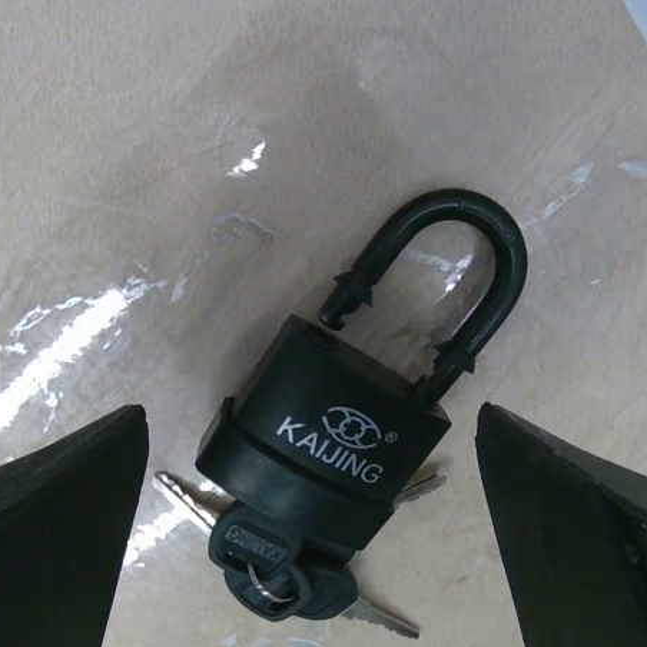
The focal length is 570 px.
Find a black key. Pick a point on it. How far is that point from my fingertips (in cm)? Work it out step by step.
Where the fingertips would meet: pixel (310, 418), depth ≈ 14.9 cm
Black key: pixel (245, 538), depth ≈ 16.9 cm
Ahead = object depth - fingertip depth = 16.9 - 14.9 = 2.0 cm
Right of the fingertips ≈ -2.0 cm
Down from the fingertips ≈ 3.9 cm
Total distance = √(ahead² + right² + down²) = √(2.0² + (-2.0)² + 3.9²) = 4.8 cm
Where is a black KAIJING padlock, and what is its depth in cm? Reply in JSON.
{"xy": [325, 431], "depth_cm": 14.6}
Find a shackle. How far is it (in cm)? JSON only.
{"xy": [468, 206], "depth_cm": 14.4}
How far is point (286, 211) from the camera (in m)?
0.153
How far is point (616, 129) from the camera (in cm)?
14.8
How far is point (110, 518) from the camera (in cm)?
12.3
